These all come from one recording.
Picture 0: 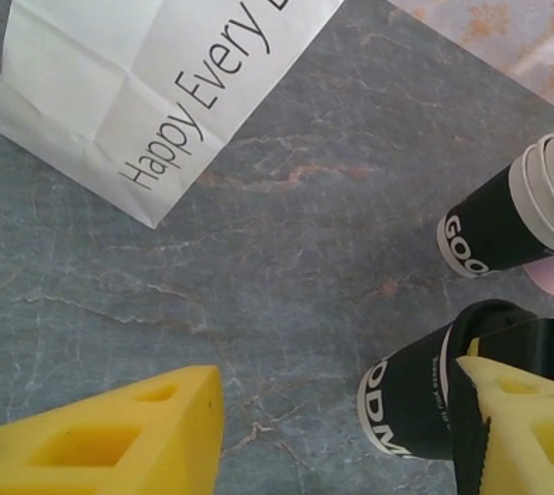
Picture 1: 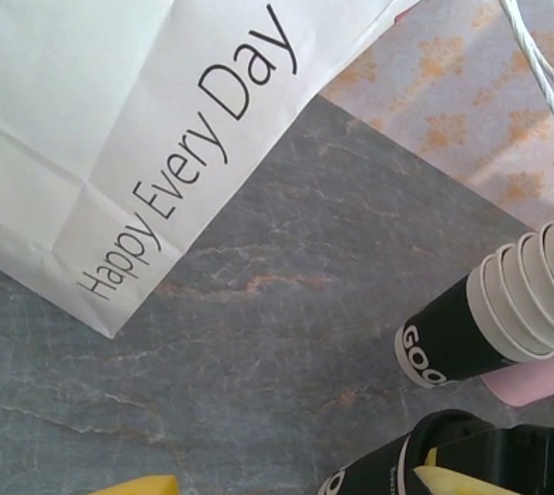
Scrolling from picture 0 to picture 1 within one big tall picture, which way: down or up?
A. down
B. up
B
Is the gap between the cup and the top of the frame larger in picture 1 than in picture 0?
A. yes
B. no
A
